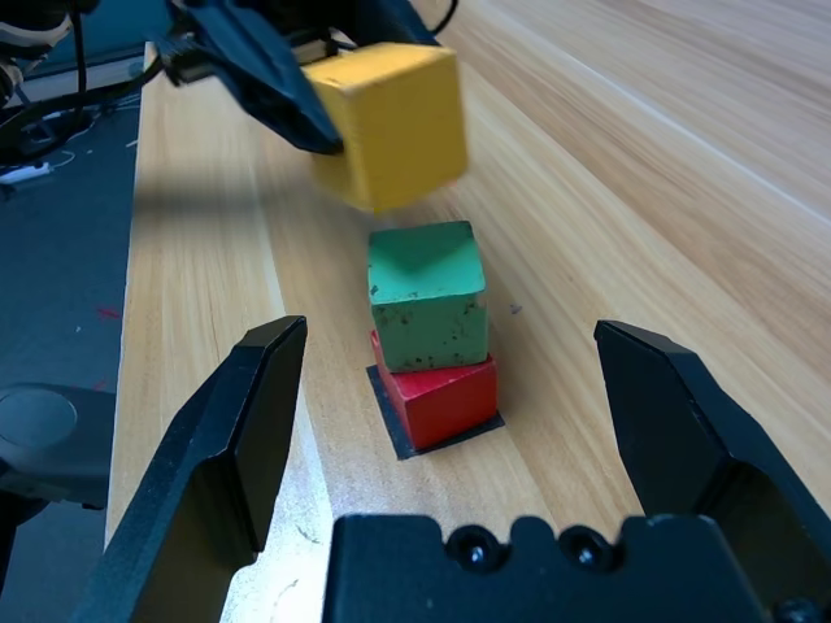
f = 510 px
I'm wondering whether the green block at 425,269 is less wide than 0.64 in. Answer: No.
What's the biggest dimension of the green block at 425,269? I need it in inches. Reply in plain English. Answer: Probably 2.1 in.
Estimate the distance from the camera to the yellow block at 391,97. I need it in inches. Reply in plain English. Answer: About 5.8 in from the camera.
How far apart, point to point, are the green block at 425,269 and the yellow block at 391,97? I need it in inches. Reply in plain English. Answer: 2.3 in
From this vantage point, how far off is the red block at 439,403? I need it in inches. Reply in plain English. Answer: It's about 7.9 in away.
From this vantage point, how far off is the green block at 425,269? I need it in inches. Reply in plain English. Answer: Looks like 7.2 in.
